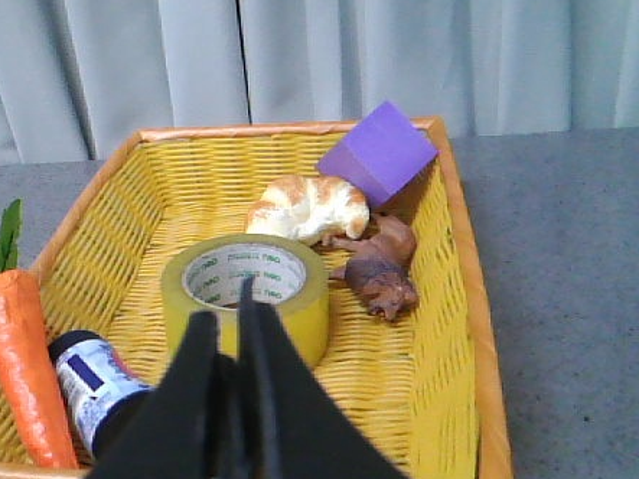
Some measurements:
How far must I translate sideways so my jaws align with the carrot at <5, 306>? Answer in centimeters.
left by 12.8 cm
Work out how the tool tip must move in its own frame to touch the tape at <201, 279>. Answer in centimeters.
left by 1.9 cm, down by 17.3 cm, forward by 33.4 cm
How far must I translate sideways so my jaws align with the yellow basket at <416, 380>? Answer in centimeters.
right by 11.0 cm
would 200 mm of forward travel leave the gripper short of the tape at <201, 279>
yes
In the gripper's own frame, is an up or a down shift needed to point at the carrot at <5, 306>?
down
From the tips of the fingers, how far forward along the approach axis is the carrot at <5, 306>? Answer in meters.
0.255 m
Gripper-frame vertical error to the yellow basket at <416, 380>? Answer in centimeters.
down by 19.3 cm
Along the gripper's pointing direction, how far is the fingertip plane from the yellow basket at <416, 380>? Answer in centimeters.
25.2 cm
